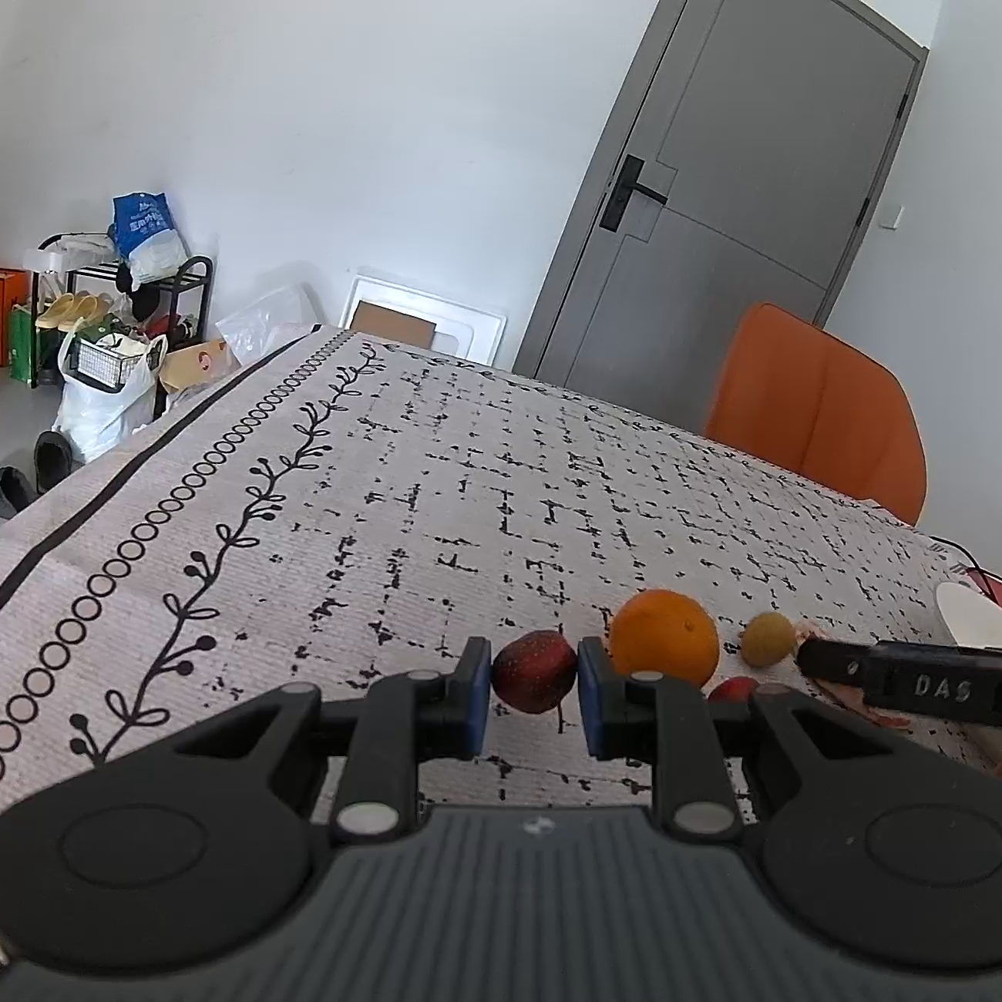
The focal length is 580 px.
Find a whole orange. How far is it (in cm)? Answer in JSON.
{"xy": [660, 631], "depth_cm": 19.7}
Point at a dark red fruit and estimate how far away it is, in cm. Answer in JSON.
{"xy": [536, 669], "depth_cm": 13.3}
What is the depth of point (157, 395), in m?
1.321
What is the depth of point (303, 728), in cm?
8.3
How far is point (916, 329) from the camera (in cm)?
122.5
